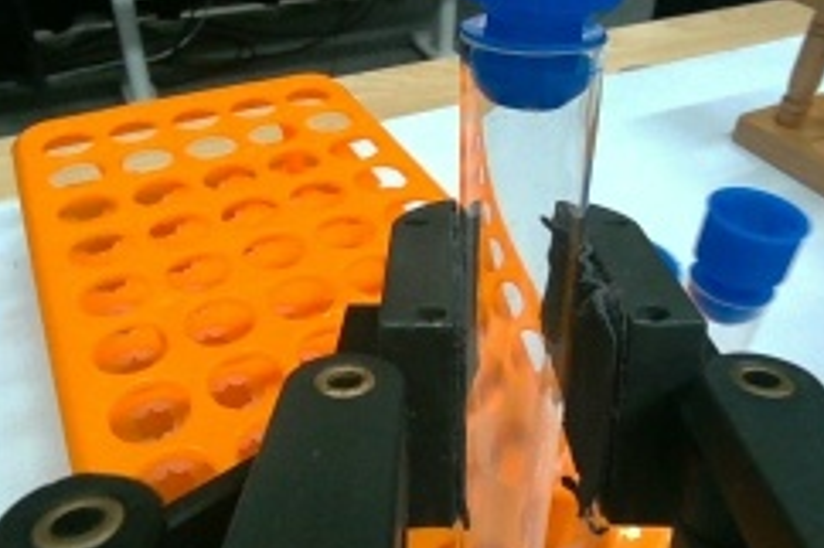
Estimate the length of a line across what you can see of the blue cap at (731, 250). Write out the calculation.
True size ≈ 1.4 cm
Edges: (702, 236), (781, 275)
Size in the image = √((781 - 702)² + (275 - 236)²) = 88 px
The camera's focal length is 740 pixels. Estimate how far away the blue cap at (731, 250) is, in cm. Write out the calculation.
Distance = focal length × true size / size in the image = 740 × 1.4 / 88 = 11.8 cm
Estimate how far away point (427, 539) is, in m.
0.145
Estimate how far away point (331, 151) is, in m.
0.267
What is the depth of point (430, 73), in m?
0.479
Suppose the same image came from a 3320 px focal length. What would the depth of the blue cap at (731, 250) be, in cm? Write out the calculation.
Distance = focal length × true size / size in the image = 3320 × 1.4 / 88 = 52.8 cm
